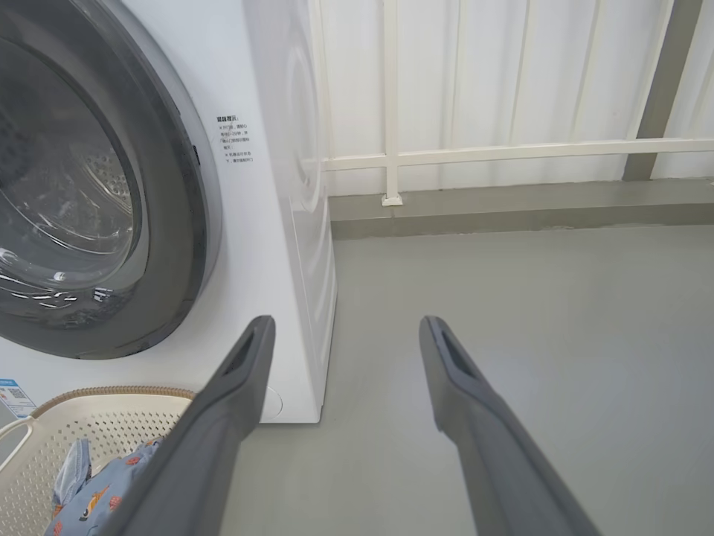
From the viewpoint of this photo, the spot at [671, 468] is 508 millimeters away.
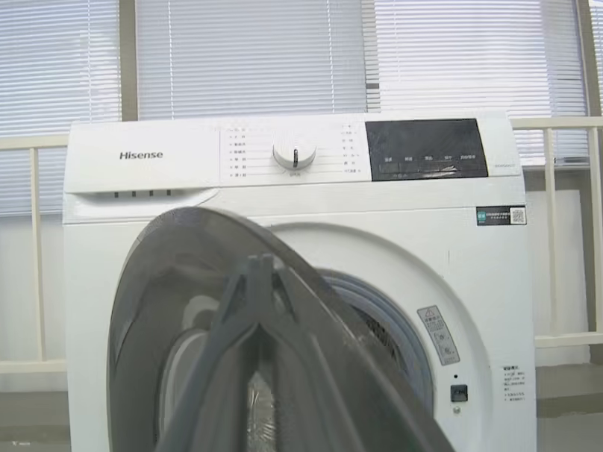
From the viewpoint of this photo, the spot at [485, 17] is 1377 millimeters away.
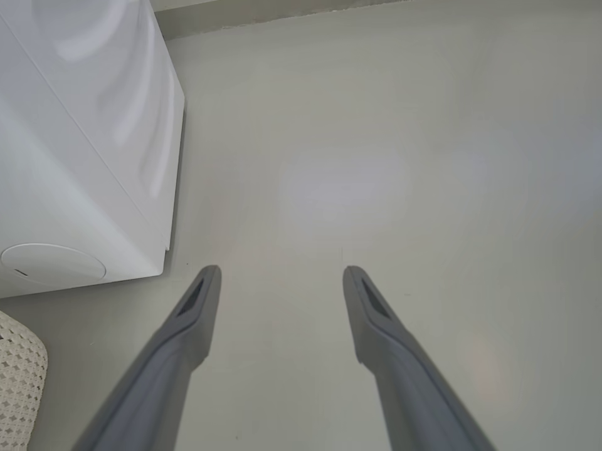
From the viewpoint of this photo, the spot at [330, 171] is 481 millimeters away.
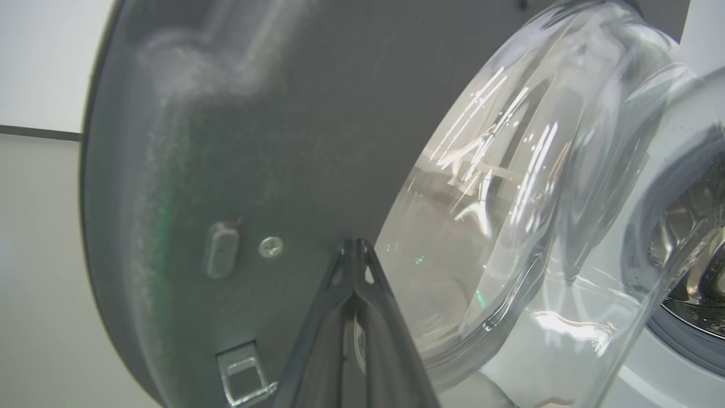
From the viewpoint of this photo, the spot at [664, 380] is 350 millimeters away.
